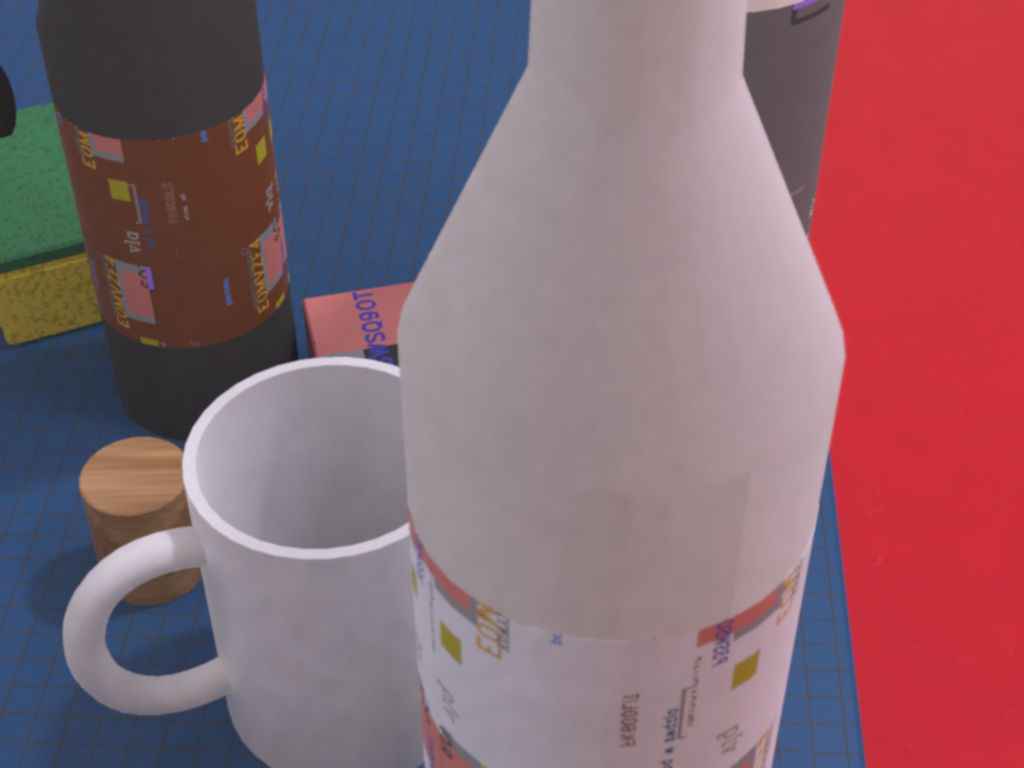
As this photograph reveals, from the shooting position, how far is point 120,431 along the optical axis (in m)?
0.529

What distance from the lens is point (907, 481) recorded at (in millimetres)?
1746

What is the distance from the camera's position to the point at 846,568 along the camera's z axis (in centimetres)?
165.7

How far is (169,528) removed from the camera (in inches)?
18.07

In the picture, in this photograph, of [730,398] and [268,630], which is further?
[268,630]

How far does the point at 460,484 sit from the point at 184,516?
213mm

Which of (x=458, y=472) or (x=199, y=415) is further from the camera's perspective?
(x=199, y=415)

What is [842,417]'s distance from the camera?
5.964ft

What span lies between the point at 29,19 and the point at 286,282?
27.7 centimetres

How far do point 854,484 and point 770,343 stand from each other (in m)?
1.528

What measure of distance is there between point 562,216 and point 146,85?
0.228 meters

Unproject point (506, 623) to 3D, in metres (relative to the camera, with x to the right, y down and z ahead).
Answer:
(-0.001, 0.041, 0.282)

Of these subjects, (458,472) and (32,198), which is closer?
(458,472)

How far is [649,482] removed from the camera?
0.828ft

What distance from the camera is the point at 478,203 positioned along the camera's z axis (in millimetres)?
255

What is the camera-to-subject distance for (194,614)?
47.4cm

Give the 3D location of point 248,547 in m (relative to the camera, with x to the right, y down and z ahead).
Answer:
(-0.060, 0.037, 0.373)
